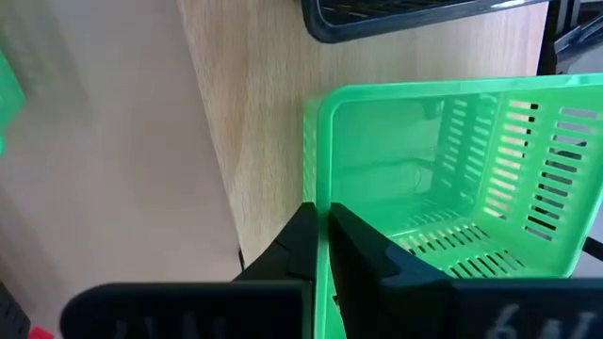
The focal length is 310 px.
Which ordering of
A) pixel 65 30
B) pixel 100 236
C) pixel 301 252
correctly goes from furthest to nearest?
pixel 100 236 → pixel 65 30 → pixel 301 252

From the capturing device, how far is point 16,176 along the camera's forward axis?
163 millimetres

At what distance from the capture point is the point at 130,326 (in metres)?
0.036

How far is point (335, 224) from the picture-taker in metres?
0.088

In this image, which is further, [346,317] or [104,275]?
[104,275]

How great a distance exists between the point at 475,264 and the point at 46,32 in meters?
0.256

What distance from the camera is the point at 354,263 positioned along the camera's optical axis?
0.072 meters

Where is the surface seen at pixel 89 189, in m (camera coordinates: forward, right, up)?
(0.177, -0.122, -0.011)

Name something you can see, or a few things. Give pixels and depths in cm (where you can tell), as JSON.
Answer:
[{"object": "green basket", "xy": [443, 169], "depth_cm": 20.0}, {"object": "shelf plank", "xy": [255, 112]}]

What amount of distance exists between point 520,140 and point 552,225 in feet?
0.167

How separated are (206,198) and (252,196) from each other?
50mm

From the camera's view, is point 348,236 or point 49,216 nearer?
point 348,236

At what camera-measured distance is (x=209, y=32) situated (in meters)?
0.132

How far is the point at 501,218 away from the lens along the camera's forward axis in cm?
19.0

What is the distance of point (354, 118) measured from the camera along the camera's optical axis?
0.170 m

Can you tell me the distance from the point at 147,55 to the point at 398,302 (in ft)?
0.557

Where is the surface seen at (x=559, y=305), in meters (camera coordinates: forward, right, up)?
(0.037, 0.031, -0.016)

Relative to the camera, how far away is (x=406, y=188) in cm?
19.9
